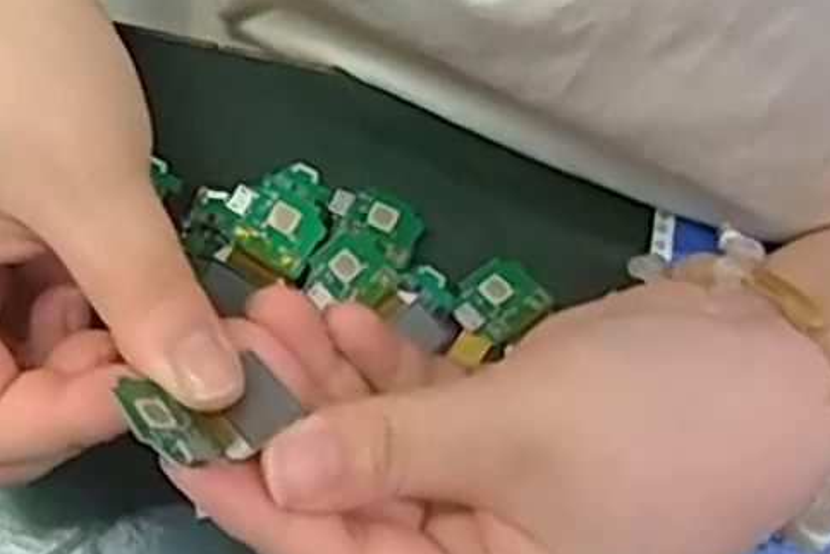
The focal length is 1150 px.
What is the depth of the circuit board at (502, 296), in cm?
31.0
